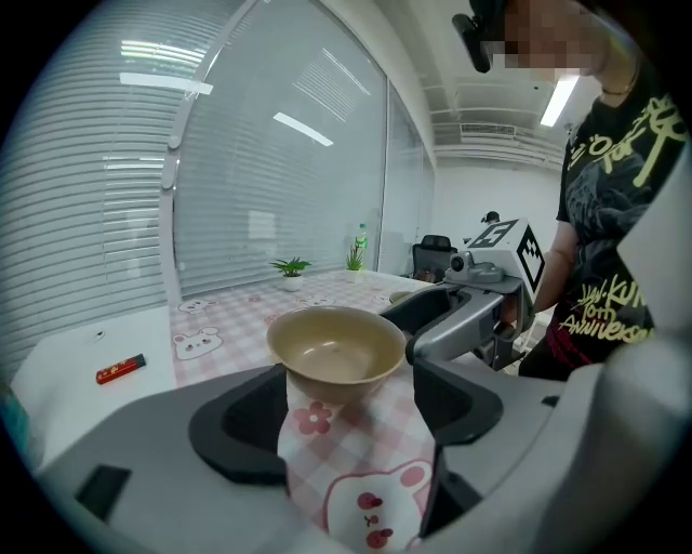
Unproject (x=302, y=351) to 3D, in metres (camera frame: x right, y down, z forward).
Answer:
(-0.037, 0.058, 0.123)

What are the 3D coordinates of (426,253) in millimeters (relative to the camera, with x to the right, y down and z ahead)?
(893, -298, 1764)

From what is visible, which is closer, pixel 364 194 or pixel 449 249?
pixel 364 194

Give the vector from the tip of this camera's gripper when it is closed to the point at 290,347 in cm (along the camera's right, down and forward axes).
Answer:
(-5.3, 0.0, 0.8)

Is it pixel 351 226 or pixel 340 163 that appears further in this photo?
pixel 351 226

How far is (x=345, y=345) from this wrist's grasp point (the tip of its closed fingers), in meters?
0.026

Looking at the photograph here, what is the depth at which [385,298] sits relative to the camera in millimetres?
464

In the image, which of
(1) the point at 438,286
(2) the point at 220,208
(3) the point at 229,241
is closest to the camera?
(1) the point at 438,286

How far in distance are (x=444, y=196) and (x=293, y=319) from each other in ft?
11.466

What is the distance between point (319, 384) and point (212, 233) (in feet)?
1.602

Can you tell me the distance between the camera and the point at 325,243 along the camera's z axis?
0.737 metres

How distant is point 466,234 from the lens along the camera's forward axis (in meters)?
2.539

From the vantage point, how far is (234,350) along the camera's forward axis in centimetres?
19.5

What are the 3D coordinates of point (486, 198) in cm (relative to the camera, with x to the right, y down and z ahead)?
(250.4, -148.4, 228.3)

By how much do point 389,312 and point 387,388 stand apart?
90 mm

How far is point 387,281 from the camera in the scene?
0.662 meters

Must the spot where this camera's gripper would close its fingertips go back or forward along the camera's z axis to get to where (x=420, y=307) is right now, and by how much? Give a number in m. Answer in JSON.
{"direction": "forward", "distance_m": 0.077}

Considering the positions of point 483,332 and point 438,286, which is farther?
point 438,286

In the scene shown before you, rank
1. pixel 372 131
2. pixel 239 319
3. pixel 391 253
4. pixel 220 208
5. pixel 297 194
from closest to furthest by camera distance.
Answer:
pixel 239 319
pixel 220 208
pixel 297 194
pixel 372 131
pixel 391 253

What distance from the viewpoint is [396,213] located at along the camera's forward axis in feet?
4.301

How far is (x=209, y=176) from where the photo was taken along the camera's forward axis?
31.1 cm

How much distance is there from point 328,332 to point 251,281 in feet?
1.519

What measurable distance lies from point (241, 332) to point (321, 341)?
7.54 inches

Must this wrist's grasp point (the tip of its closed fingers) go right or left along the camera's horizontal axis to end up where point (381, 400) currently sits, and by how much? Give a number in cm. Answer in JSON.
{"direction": "right", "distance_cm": 2.6}

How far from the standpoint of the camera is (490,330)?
10.4 cm

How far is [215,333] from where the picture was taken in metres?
0.221

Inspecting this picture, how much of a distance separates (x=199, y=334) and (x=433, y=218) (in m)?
3.391
